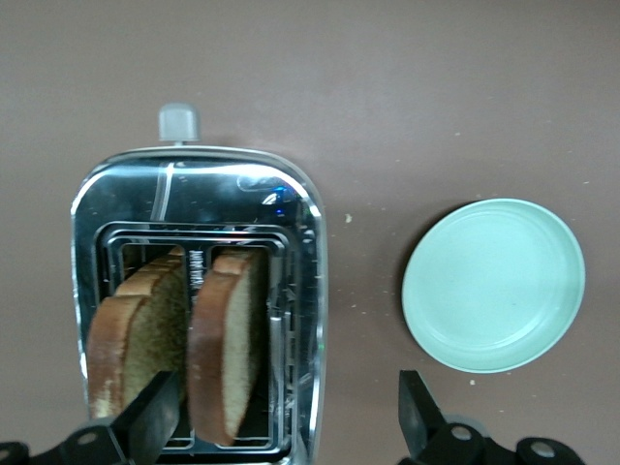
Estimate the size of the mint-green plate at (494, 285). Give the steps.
Real span ≈ 20.1 cm
Opposite edges: (403, 285), (584, 285)
Span in pixels = 584 − 403 = 181 px
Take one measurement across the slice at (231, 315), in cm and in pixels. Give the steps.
Real span ≈ 10.9 cm
Opposite edges: (207, 440), (245, 248)
Span in pixels = √((245 − 207)² + (440 − 248)²) = 196 px
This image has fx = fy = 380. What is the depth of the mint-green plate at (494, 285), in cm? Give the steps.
Distance = focal length × real span / span in pixels = 380 × 20.1 / 181 = 42.2 cm
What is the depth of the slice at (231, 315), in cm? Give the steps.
Distance = focal length × real span / span in pixels = 380 × 10.9 / 196 = 21.1 cm
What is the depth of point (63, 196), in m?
0.390
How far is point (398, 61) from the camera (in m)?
0.377
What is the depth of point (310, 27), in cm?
36.8
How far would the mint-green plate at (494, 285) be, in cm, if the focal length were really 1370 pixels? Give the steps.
Distance = focal length × real span / span in pixels = 1370 × 20.1 / 181 = 152.1 cm
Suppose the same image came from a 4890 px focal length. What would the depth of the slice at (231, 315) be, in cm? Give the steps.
Distance = focal length × real span / span in pixels = 4890 × 10.9 / 196 = 271.9 cm
